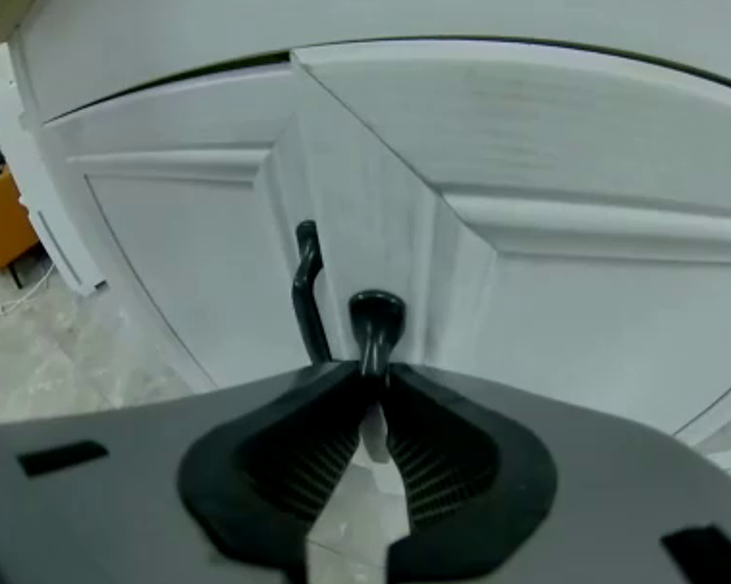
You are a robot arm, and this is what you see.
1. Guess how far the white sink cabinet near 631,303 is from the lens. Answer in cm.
9.9 cm.
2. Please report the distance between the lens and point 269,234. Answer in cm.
13.3 cm.
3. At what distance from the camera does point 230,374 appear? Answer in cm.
32.6 cm.
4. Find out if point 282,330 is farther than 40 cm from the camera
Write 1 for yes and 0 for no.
0
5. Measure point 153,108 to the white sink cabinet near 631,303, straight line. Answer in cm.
23.2 cm.
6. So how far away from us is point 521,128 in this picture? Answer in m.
0.076 m.
